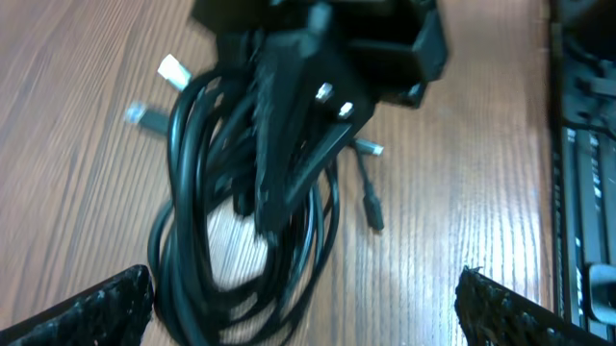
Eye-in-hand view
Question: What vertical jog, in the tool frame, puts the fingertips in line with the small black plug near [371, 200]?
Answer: down: 85 mm

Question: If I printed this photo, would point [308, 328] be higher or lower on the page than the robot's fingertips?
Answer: lower

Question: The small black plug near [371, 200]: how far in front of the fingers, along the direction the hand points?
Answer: 191 mm

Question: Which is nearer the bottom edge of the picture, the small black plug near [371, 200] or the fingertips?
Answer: the fingertips

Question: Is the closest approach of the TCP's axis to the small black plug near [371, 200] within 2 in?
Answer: no

